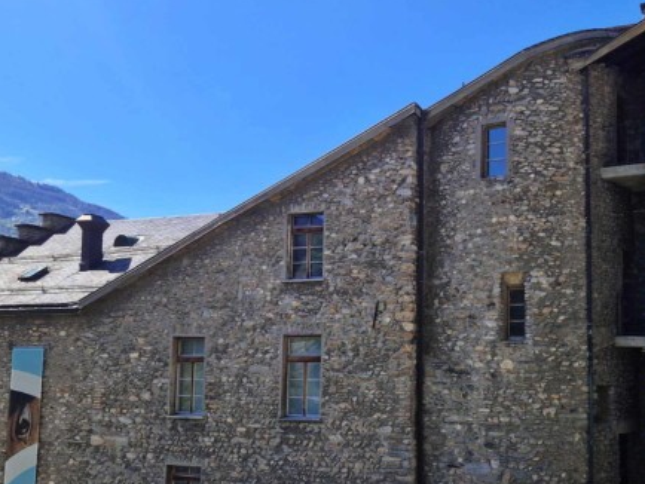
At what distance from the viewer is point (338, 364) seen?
14.8 meters

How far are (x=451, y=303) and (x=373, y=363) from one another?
2.03 meters

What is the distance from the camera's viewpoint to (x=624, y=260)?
1412 centimetres

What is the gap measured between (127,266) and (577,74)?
1306cm

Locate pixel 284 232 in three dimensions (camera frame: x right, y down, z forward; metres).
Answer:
(-0.81, -0.20, 15.95)

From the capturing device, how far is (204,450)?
15.7 m

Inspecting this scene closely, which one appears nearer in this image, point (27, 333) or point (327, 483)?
point (327, 483)

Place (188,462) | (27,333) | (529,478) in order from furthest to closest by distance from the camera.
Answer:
(27,333), (188,462), (529,478)

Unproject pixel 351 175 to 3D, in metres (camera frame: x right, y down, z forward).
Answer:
(0.66, -1.42, 15.50)

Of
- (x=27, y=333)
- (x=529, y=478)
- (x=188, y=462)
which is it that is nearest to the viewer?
(x=529, y=478)

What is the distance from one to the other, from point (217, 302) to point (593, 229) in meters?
8.39

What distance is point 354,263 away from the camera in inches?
594

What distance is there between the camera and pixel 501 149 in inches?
563

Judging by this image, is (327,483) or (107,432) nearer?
(327,483)

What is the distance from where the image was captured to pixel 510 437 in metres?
13.0

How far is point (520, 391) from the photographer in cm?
1309

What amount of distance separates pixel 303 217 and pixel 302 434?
4.75 meters

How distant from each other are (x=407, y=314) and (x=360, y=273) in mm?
1413

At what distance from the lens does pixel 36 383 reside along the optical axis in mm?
18066

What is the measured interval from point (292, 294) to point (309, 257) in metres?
0.92

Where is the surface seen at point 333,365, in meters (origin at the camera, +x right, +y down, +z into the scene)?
(0.25, 2.64, 14.84)

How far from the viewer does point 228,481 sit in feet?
50.3

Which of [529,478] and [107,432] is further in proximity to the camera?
[107,432]
